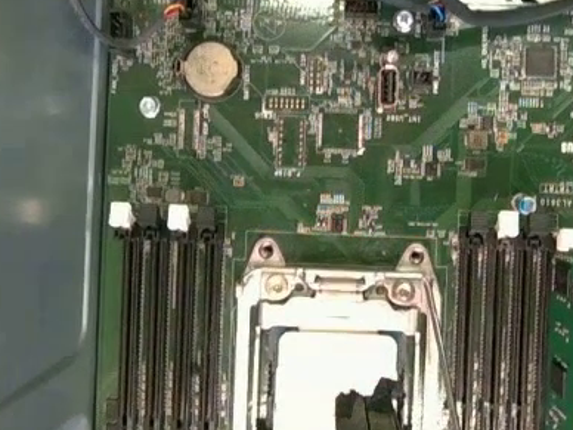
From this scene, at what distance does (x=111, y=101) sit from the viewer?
22.6cm

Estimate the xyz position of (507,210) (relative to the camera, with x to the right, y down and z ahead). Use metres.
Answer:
(0.083, -0.002, 0.215)

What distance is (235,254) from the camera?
225mm

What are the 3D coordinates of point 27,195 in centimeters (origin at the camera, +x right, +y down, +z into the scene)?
(-7.7, -0.6, 18.0)

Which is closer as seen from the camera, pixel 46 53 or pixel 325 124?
pixel 46 53

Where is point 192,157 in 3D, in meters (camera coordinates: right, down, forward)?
(-0.035, -0.022, 0.225)

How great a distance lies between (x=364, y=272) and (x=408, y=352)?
34 millimetres

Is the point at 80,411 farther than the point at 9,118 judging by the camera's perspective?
Yes

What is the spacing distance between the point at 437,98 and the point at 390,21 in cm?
3.4

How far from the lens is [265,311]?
8.59 inches

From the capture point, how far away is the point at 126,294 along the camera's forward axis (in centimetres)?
22.5

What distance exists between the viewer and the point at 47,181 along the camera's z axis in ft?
0.629

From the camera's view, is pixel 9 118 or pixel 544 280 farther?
pixel 544 280

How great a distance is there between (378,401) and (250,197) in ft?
0.315

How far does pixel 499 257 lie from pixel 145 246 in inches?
5.19

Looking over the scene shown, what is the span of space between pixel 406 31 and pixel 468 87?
0.104ft

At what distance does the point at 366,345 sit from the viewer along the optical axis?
0.214 m

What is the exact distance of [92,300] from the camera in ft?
0.742

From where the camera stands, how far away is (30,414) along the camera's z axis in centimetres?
19.1

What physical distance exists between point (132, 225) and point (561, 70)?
170 mm

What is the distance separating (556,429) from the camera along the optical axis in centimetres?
20.3
